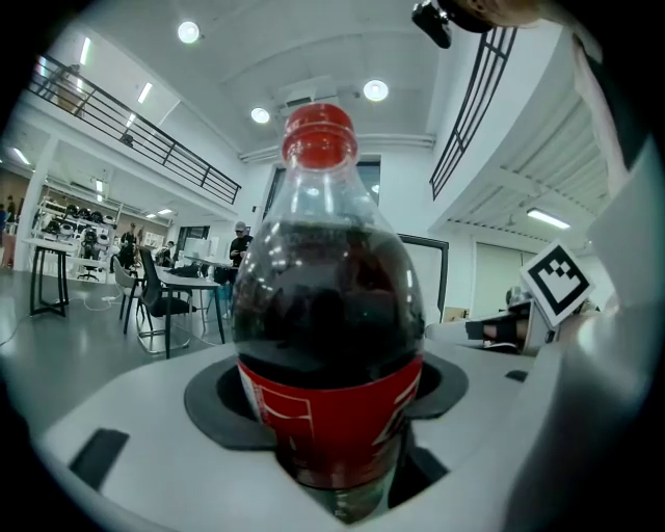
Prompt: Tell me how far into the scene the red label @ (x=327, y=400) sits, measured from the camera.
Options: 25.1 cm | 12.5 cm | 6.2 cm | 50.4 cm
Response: 6.2 cm

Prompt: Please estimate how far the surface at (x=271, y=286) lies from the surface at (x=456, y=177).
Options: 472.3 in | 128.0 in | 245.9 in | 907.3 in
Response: 128.0 in

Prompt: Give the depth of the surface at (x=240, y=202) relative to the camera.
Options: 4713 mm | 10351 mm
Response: 4713 mm

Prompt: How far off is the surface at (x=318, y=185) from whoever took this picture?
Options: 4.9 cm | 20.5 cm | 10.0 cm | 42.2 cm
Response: 10.0 cm

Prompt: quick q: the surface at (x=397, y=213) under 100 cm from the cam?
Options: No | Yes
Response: No

